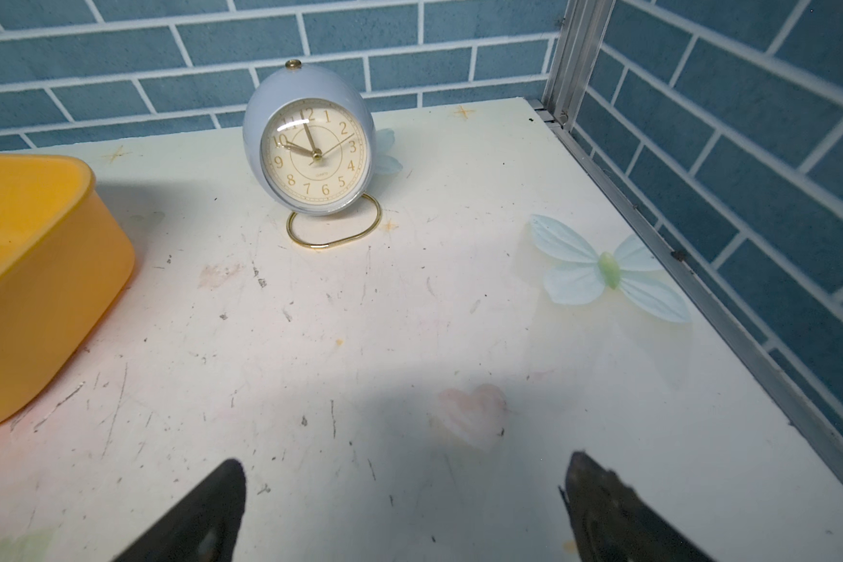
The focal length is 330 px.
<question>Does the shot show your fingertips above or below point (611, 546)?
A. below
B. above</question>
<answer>B</answer>
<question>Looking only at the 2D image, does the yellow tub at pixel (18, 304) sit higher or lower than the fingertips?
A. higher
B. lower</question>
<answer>A</answer>
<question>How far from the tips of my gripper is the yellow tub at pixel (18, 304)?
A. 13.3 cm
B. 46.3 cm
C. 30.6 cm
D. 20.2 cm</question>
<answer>D</answer>
